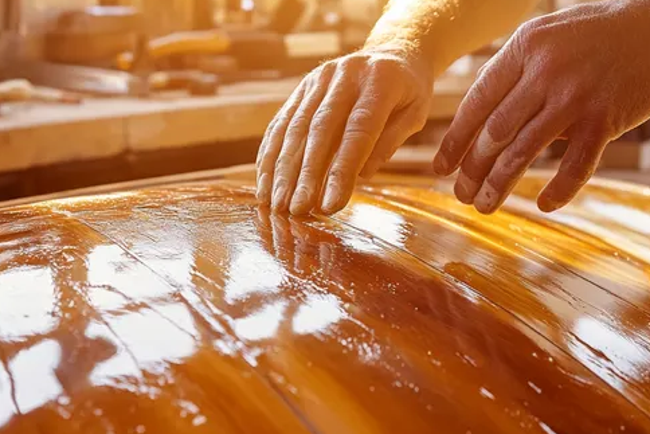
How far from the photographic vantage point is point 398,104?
48.5 inches

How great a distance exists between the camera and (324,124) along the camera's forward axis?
45.6 inches

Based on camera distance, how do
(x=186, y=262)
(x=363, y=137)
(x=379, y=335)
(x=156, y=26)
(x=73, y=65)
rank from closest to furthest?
(x=379, y=335), (x=186, y=262), (x=363, y=137), (x=73, y=65), (x=156, y=26)

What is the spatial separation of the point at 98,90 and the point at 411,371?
2.12 m

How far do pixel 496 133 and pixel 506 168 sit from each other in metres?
0.04

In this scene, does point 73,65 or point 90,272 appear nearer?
point 90,272

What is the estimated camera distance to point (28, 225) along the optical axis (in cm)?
104

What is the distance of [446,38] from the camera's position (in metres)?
1.45

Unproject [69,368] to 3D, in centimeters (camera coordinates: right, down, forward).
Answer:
(-18, 10, 69)

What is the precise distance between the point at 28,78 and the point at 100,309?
2.51 meters

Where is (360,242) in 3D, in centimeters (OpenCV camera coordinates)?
(4, 3, 100)

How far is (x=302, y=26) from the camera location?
370cm

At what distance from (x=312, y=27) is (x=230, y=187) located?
8.21ft

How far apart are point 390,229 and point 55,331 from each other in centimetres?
43

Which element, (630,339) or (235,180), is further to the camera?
(235,180)

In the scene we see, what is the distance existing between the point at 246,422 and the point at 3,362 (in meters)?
0.19

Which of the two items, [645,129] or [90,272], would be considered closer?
[90,272]

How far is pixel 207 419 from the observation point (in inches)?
25.3

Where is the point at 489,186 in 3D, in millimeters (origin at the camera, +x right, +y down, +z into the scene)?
(195, -37, 1139)

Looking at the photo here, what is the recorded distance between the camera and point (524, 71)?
112 centimetres

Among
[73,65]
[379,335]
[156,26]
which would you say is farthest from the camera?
[156,26]

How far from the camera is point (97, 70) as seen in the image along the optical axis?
277cm

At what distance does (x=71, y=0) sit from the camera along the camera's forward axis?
3438mm
